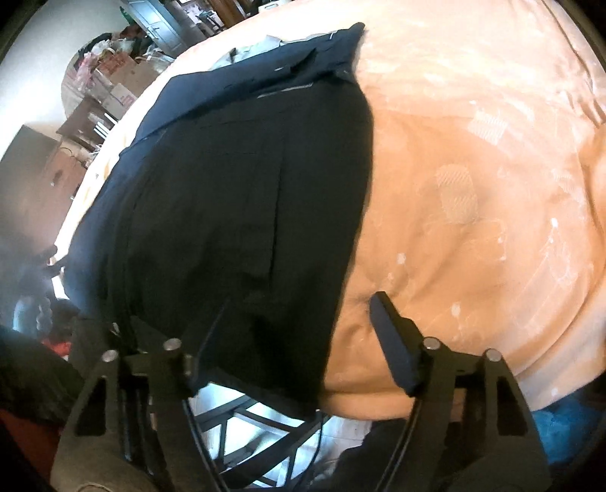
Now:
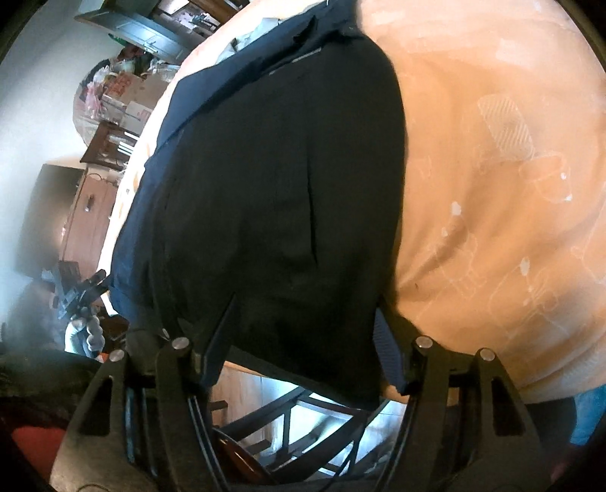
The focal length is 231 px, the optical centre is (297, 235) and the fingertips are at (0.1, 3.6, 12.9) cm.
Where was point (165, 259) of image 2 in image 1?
[127, 255]
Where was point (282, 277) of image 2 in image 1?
[239, 291]
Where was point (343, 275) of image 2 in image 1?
[296, 298]
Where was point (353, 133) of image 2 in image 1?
[323, 177]
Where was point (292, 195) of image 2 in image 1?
[259, 219]
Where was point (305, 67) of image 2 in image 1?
[293, 101]
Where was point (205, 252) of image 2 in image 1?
[169, 255]
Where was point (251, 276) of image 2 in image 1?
[211, 285]
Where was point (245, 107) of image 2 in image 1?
[231, 127]
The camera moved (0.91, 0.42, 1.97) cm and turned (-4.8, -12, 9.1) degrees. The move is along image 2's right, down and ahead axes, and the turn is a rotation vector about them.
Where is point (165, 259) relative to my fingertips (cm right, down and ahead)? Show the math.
Same point in image 1: (127, 255)
Lens distortion: too large to triangulate
Depth ≈ 21.7 cm
Right of the camera ≈ -14.2 cm
Down from the camera ≈ 2.6 cm
Offset = (right, down, depth) - fingertips = (-14.2, 2.6, 21.7) - (0.1, 3.6, 12.9) = (-14.3, -1.0, 8.8) cm
If I closed now, would that point be between the fingertips? no
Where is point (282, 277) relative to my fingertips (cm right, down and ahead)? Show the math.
Same point in image 1: (239, 291)
Lens distortion: too large to triangulate
Depth ≈ 13.5 cm
Right of the camera = (x - centre x) × depth / focal length = (282 - 297) × 13.5 / 231 = -0.9 cm
Down from the camera = (y - centre y) × depth / focal length = (277 - 235) × 13.5 / 231 = 2.5 cm
Offset = (right, down, depth) - fingertips = (-0.9, 2.5, 13.5) - (0.1, 3.6, 12.9) = (-1.0, -1.1, 0.6) cm
If I closed now, would that point be between the fingertips? maybe
